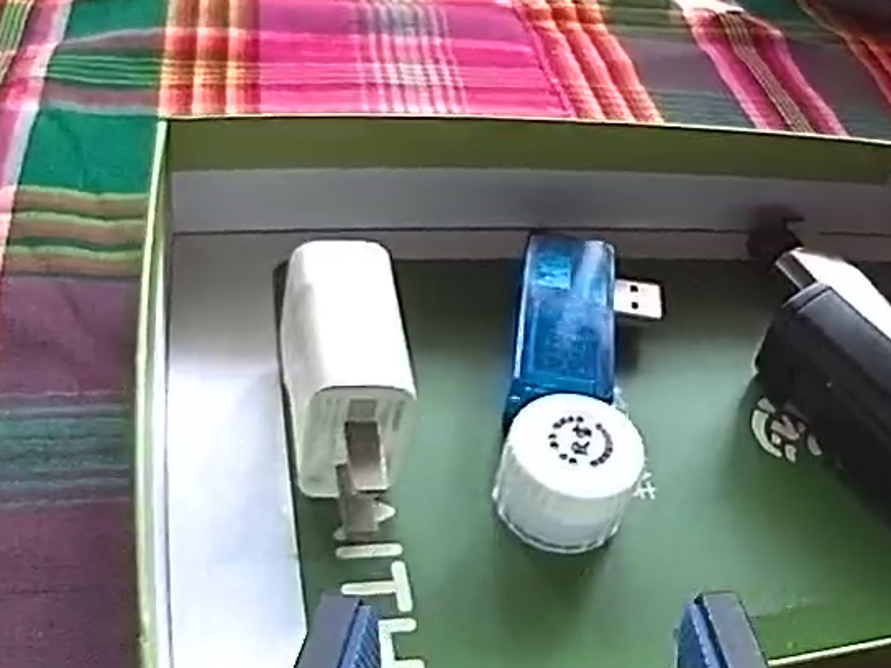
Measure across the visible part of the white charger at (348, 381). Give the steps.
Physical size ~ 5.8 cm
Edges: (331, 240), (367, 533)
Size in the image = sqrt((367 - 331)**2 + (533 - 240)**2) = 295 px
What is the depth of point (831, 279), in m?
0.262
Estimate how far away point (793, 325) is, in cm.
22.9
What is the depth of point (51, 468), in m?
0.190
